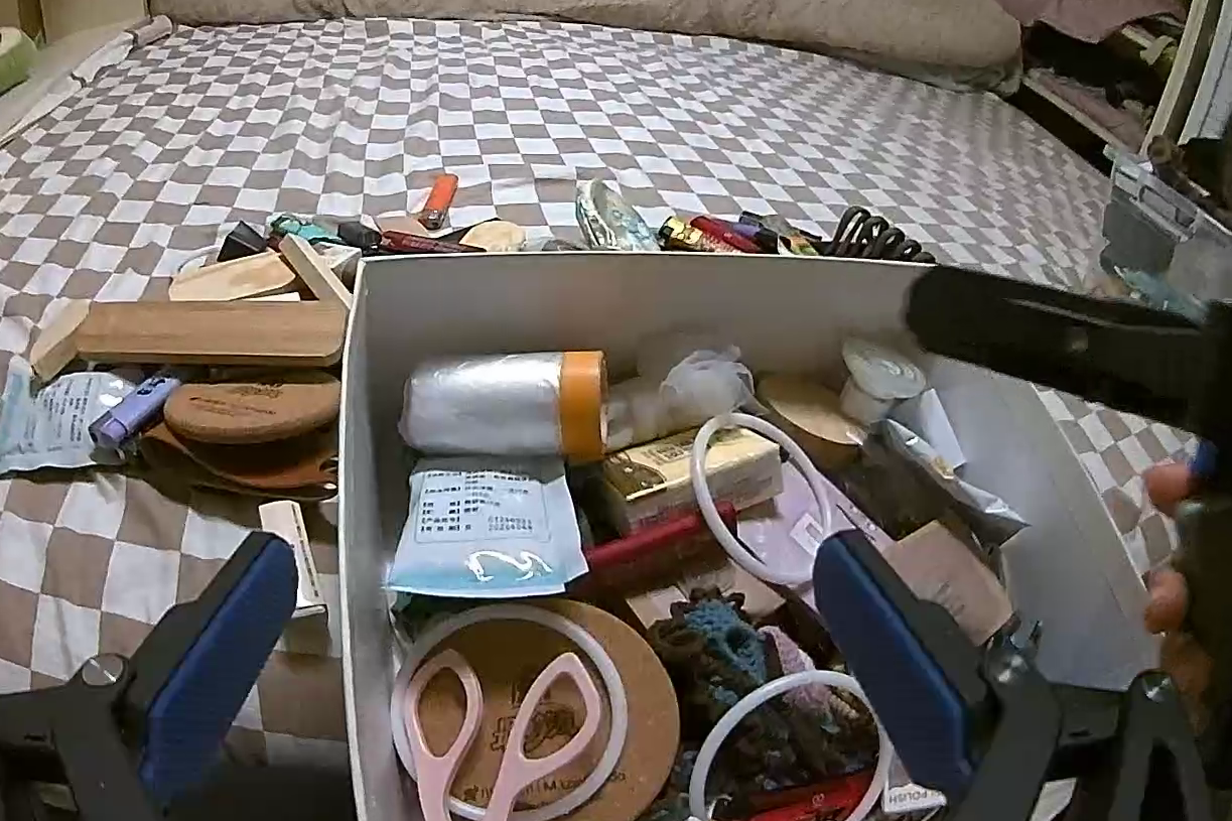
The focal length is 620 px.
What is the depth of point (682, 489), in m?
0.240
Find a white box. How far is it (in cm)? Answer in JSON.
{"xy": [788, 312], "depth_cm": 29.2}
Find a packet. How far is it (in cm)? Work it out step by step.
Position in the image: (492, 526)
Endpoints: (404, 527), (578, 529)
Size in pixels = √((578 - 404)² + (529 - 527)²) = 174 px
True size ≈ 6.3 cm
Depth = focal length · true size / size in pixels = 620 · 6.3 / 174 = 22.4 cm
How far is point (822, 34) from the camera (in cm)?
103.8
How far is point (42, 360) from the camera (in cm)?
26.3
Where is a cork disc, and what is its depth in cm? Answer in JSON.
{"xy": [508, 654], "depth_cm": 20.3}
